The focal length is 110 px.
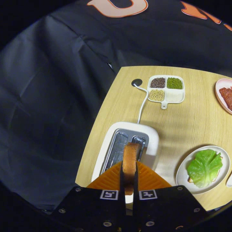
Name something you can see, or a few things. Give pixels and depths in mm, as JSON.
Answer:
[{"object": "white plate", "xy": [182, 175], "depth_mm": 231}, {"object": "white toaster", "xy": [146, 129], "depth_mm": 210}, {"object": "greens", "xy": [204, 167], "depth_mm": 195}, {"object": "bread slice", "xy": [130, 161], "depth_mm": 116}]

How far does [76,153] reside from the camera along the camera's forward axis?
844 millimetres

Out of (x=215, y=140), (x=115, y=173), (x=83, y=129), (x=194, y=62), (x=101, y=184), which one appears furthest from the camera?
(x=83, y=129)

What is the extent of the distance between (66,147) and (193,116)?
0.877 metres

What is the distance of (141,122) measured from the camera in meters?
0.398

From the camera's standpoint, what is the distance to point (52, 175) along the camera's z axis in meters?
0.625

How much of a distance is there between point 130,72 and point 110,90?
0.168 meters

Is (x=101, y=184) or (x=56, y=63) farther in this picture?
(x=56, y=63)

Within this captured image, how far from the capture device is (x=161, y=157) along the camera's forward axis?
11.96 inches

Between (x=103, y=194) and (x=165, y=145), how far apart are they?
12.41 inches

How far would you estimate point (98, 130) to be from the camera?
47.6 centimetres

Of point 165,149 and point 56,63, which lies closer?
point 165,149

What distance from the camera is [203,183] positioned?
0.560 ft

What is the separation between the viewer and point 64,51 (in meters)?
0.540

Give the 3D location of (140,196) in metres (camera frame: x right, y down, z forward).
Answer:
(0.016, 0.071, 0.056)

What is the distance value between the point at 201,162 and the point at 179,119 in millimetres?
192

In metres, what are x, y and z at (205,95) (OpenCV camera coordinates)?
(0.357, -0.101, 0.310)

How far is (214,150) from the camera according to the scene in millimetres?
207
